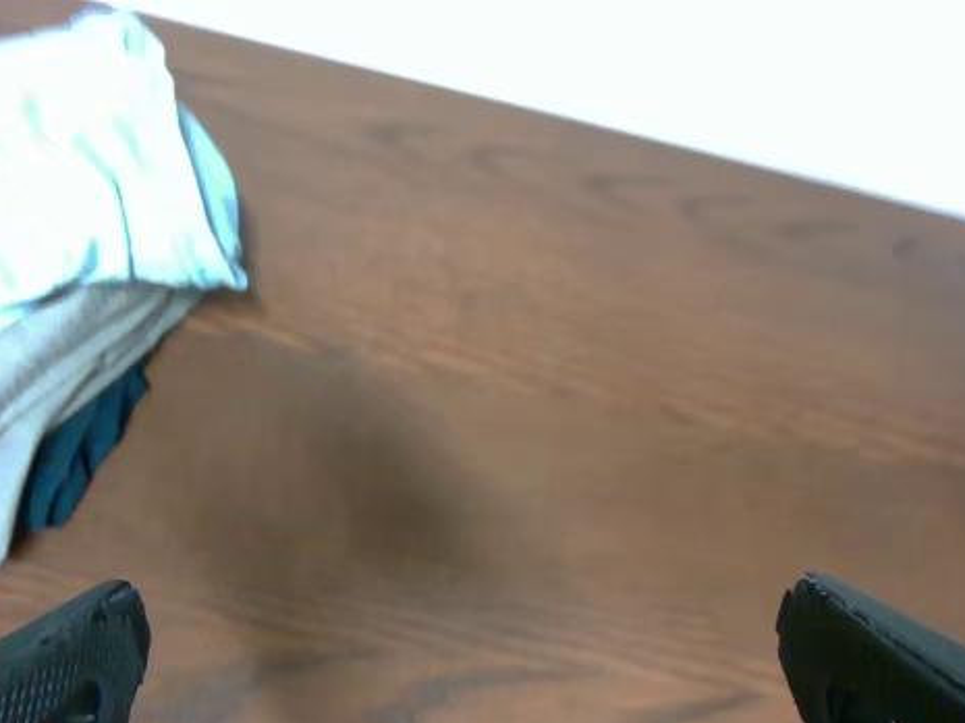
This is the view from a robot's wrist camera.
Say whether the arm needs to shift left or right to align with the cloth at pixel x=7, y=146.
Measured against the claw, the cloth at pixel x=7, y=146 lies left.

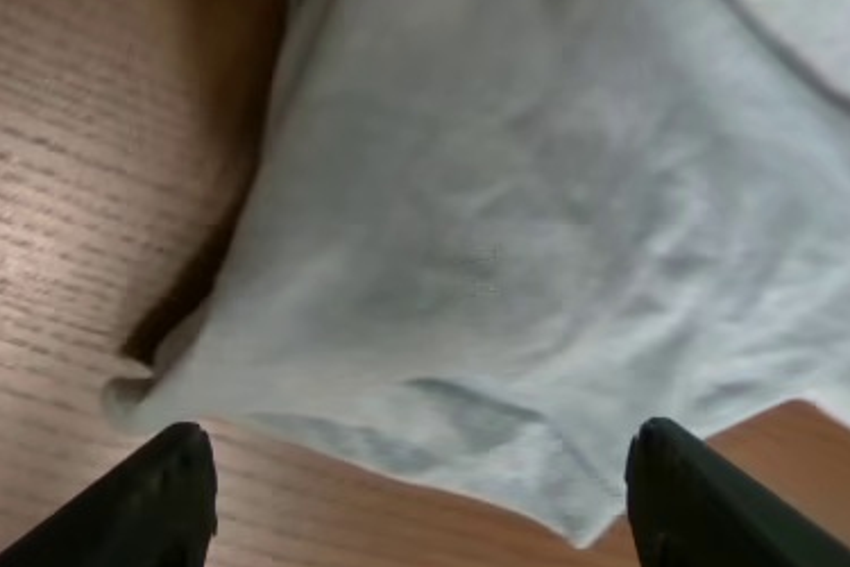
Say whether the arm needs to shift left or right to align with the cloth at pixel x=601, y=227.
Measured against the claw, the cloth at pixel x=601, y=227 lies right.

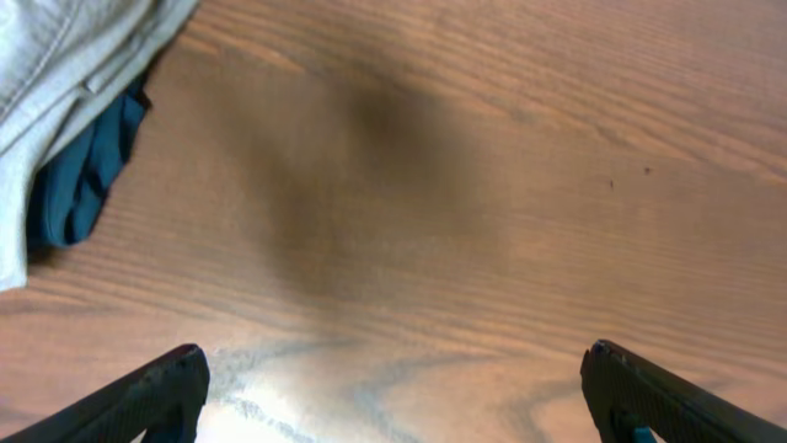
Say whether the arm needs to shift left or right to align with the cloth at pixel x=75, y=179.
Measured against the claw, the cloth at pixel x=75, y=179 lies left.

